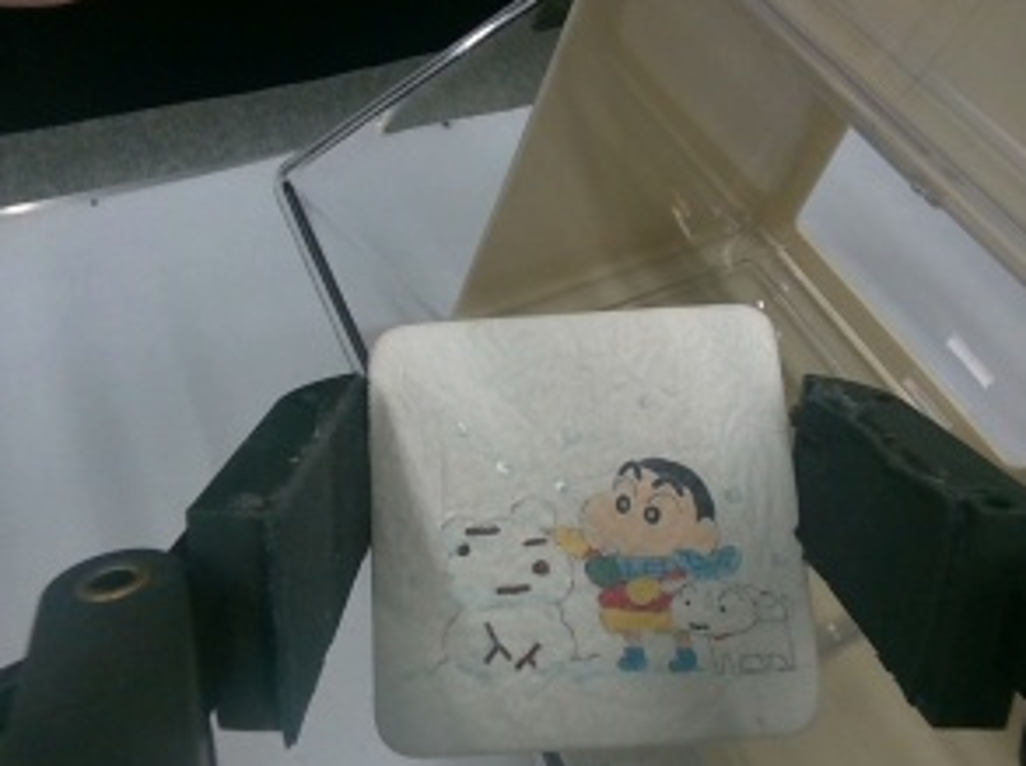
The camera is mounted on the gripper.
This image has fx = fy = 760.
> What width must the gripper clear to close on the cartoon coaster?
47 mm
